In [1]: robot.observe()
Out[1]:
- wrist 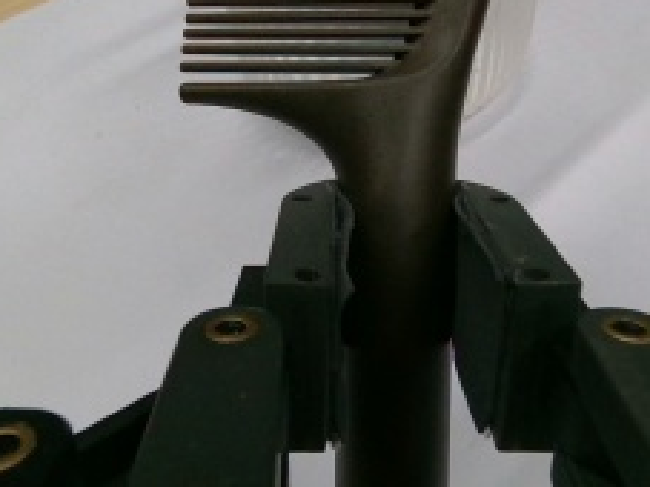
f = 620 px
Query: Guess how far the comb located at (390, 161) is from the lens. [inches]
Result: 3.9 in
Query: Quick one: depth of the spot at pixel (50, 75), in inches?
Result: 11.0 in
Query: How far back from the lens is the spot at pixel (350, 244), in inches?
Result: 3.9 in
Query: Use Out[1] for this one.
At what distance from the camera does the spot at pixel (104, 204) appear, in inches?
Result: 9.1 in
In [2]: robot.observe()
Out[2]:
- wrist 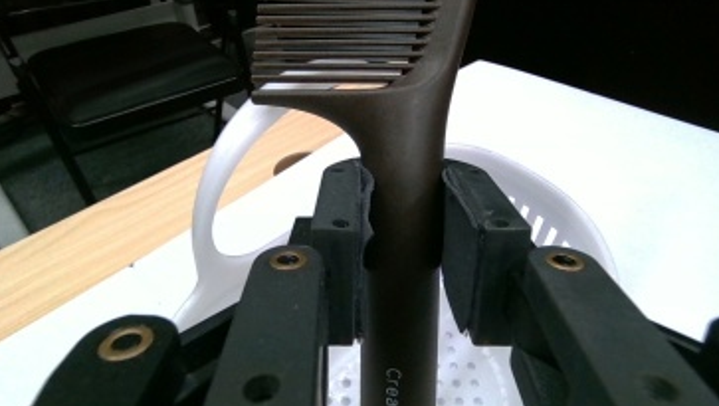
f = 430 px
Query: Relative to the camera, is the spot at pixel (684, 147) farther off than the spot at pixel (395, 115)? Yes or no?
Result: yes
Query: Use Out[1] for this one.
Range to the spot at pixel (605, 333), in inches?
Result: 2.8 in
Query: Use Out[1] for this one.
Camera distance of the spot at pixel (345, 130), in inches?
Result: 3.9 in
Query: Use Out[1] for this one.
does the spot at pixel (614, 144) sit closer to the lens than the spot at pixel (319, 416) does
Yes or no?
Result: no
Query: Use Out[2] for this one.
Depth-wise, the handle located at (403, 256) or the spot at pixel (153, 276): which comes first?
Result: the handle located at (403, 256)
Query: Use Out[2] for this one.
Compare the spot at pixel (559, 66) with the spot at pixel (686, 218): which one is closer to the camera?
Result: the spot at pixel (686, 218)
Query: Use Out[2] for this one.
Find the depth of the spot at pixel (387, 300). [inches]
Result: 4.0 in
